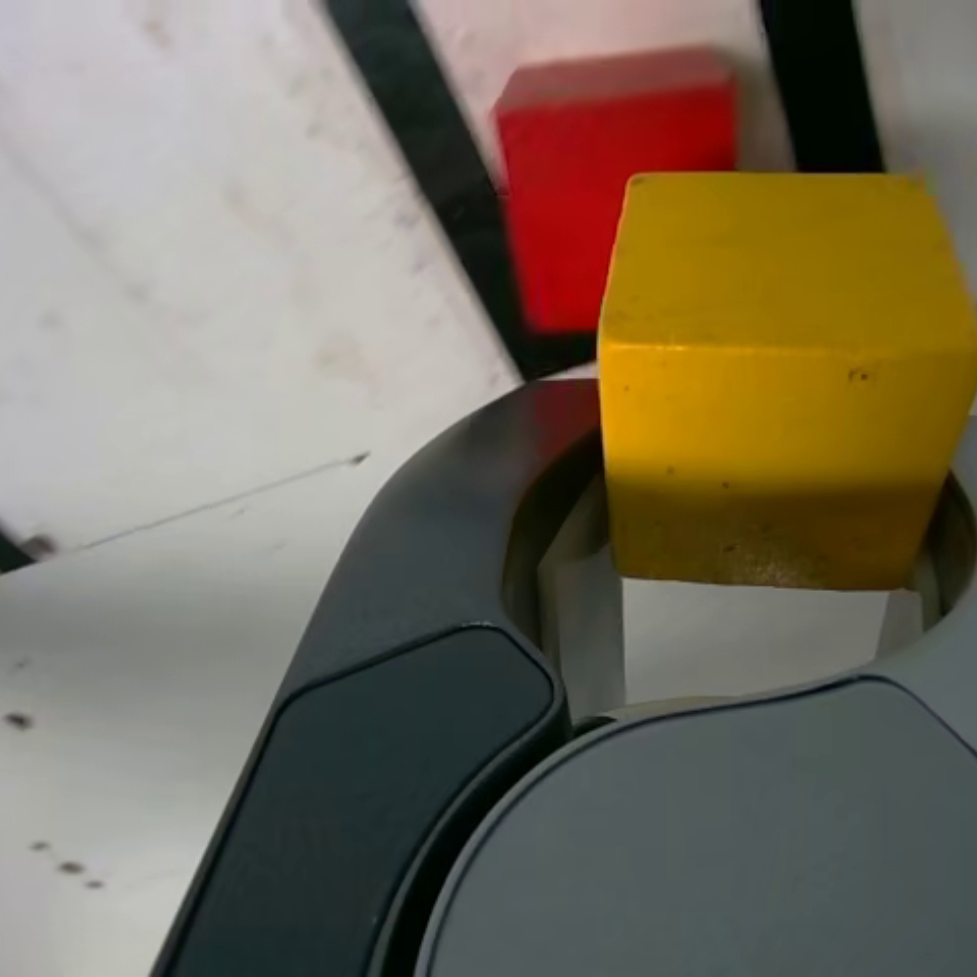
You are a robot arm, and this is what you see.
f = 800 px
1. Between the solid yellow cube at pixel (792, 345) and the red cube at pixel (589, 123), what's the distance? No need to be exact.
8 centimetres
